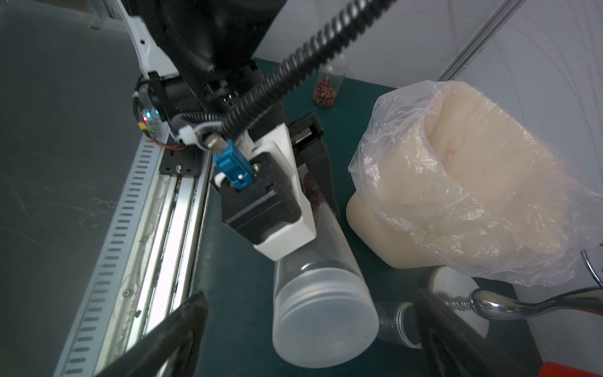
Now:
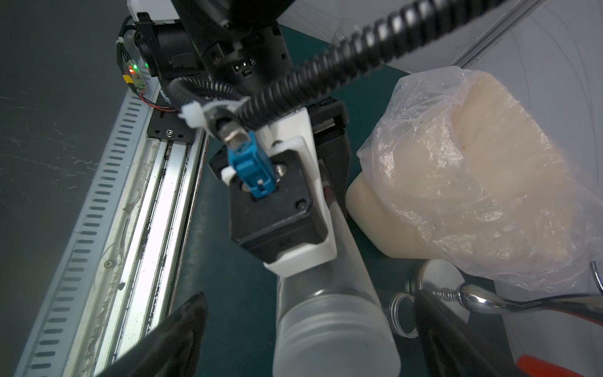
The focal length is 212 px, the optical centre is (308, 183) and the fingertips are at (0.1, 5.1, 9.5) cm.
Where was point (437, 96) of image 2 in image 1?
[411, 109]
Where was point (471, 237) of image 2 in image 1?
[459, 237]
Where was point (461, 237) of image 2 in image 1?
[450, 238]
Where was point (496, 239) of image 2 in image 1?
[482, 236]
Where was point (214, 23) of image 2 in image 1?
[202, 70]
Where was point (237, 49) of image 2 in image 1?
[223, 85]
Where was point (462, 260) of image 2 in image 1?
[456, 262]
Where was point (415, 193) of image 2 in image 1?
[401, 200]
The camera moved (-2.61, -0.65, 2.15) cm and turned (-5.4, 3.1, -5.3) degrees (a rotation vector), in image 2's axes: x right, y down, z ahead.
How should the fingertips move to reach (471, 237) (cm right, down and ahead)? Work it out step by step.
Same point in image 1: (459, 237)
Lens distortion: small
Corrected for the turn = (459, 237) rotated by (5.4, -3.1, 5.3) degrees = (435, 227)
Disparity in x = 435 - 471 = -36 px
Pixels from centre = 435 - 308 = 127 px
Depth = (focal length * move right - pixels from centre * move ahead) / disparity = (212 * (-2.61) - 127 * 2.15) / (-36) = (-553.32 - 273.05) / (-36) = -826.37 / (-36) = 23.0 cm
Right of the camera: about 17.6 cm
Down from the camera: about 5.4 cm
From the fingertips = (right, down, depth) - fingertips = (17.6, 5.4, 23.0) - (0.1, 5.1, 9.5) = (17.5, 0.3, 13.5) cm
Would the fingertips close on that exact spot? no
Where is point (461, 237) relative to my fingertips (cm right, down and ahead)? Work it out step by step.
Same point in image 1: (450, 238)
Lens distortion: small
Corrected for the turn = (450, 238) rotated by (5.4, -3.1, 5.3) degrees = (427, 227)
Disparity in x = 427 - 461 = -34 px
Pixels from centre = 427 - 308 = 119 px
Depth = (focal length * move right - pixels from centre * move ahead) / disparity = (212 * (-2.61) - 119 * 2.15) / (-34) = (-553.32 - 255.85) / (-34) = -809.17 / (-34) = 23.8 cm
Right of the camera: about 17.1 cm
Down from the camera: about 5.6 cm
From the fingertips = (right, down, depth) - fingertips = (17.1, 5.6, 23.8) - (0.1, 5.1, 9.5) = (17.0, 0.5, 14.3) cm
Would the fingertips close on that exact spot? no
